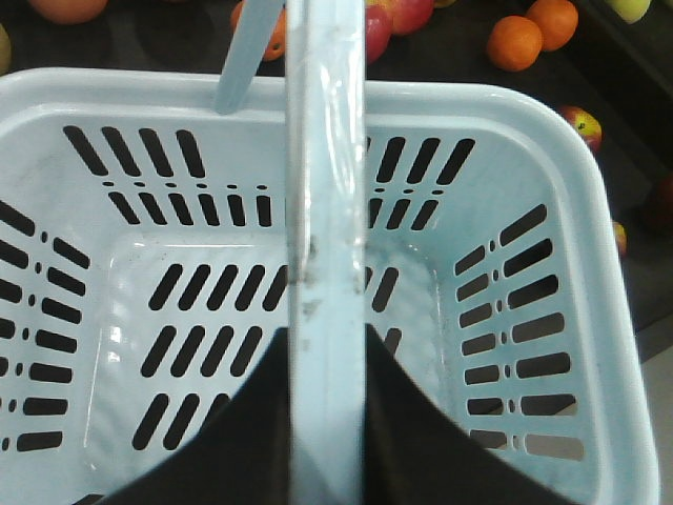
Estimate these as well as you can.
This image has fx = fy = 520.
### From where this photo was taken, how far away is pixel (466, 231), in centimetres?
31.1 cm.

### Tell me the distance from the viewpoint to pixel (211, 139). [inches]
9.7 in.

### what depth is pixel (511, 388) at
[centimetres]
26.0 cm.

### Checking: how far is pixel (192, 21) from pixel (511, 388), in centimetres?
60.6 cm.

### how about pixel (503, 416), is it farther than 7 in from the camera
Yes.

